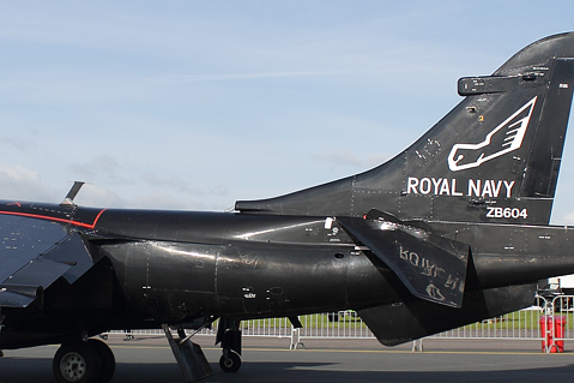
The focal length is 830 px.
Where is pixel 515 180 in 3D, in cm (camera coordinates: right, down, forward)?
(310, -13, 1203)

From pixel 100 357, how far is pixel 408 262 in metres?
5.16

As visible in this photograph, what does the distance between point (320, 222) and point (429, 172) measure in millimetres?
1675

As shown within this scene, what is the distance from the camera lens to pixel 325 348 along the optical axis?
72.8 feet

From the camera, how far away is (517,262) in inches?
449

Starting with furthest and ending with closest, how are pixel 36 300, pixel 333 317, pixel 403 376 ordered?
pixel 333 317 → pixel 403 376 → pixel 36 300

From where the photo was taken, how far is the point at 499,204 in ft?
39.3

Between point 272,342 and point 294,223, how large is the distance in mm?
13085

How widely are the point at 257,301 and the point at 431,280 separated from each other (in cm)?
253

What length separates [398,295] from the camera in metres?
11.7

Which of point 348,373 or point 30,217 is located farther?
point 348,373

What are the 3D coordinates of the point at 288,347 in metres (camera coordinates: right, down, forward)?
(0.02, 4.27, 22.72)

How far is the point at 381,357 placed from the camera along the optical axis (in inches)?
781

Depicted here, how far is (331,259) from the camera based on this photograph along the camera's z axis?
38.5 ft

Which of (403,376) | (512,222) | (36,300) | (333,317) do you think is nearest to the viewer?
(36,300)

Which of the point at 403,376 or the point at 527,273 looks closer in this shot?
the point at 527,273

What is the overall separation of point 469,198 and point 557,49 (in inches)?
93.2

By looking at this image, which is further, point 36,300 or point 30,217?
point 30,217

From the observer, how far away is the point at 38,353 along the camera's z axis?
20.1 metres

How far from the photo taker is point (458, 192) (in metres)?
12.1

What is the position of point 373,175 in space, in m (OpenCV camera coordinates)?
(1.23, -0.22, 12.42)

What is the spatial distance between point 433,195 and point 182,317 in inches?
161

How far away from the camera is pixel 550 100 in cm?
1208
